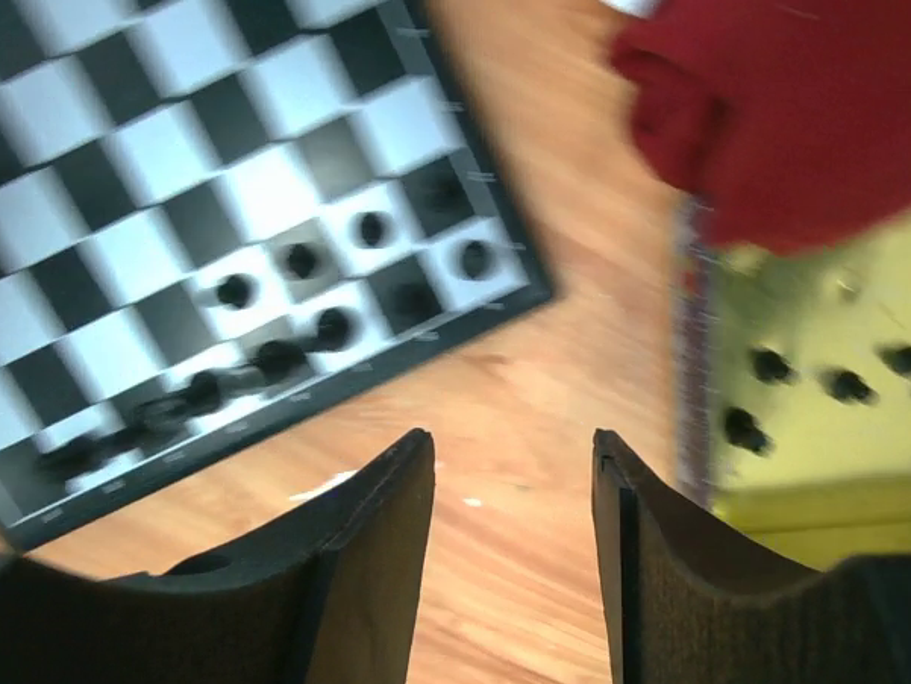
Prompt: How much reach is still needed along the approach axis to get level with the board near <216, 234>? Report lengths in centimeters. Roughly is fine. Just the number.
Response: 14

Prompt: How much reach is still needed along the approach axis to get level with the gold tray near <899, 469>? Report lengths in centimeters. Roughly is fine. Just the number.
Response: 9

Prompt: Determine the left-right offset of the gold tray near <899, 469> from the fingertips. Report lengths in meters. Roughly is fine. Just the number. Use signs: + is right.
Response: +0.19

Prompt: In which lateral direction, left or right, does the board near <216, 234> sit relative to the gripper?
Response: left

